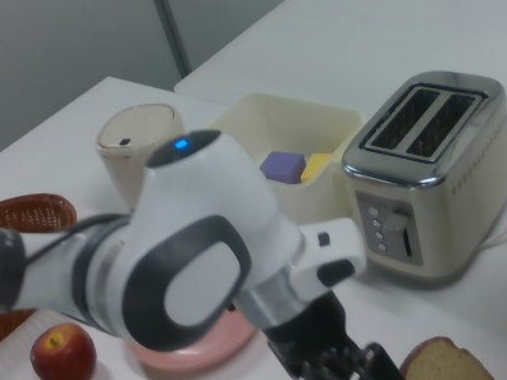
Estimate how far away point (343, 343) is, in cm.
71.7
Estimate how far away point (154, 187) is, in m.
0.62
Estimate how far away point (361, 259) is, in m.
0.68
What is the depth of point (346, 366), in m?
0.72
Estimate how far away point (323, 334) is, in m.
0.70
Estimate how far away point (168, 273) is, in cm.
58.5
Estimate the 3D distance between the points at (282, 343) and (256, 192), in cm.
15.4
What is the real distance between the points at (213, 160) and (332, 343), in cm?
21.4
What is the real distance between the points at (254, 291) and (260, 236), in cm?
5.1
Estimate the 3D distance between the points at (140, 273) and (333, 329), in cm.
20.9
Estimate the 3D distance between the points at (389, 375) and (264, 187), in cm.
21.4
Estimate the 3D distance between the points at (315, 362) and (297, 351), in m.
0.06
